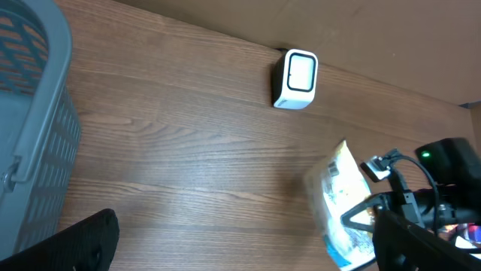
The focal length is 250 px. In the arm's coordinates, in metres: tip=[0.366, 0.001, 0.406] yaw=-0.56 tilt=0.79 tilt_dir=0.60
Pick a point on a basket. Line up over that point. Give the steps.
Basket: at (39, 117)
Going straight down, the gripper lands at: (159, 202)
Error right in the image ≈ -0.119 m
Error up in the image ≈ 0.071 m
Image right, in the arm's axes = (cos(yaw), sin(yaw)) = (cos(-0.56), sin(-0.56)) = (0.847, -0.531)
Image up, in the arm's axes = (-sin(yaw), cos(yaw)) = (0.531, 0.847)
Move = error right * image right + error up * image up = -0.119 * (0.847, -0.531) + 0.071 * (0.531, 0.847) = (-0.063, 0.123) m
Goal = tip + move = (0.366, 0.001) + (-0.063, 0.123) = (0.303, 0.124) m
Distance to move = sqrt((-0.063)^2 + 0.123^2) = 0.138 m
Lined up already (within 0.02 m)? 0.138 >= 0.02, so no
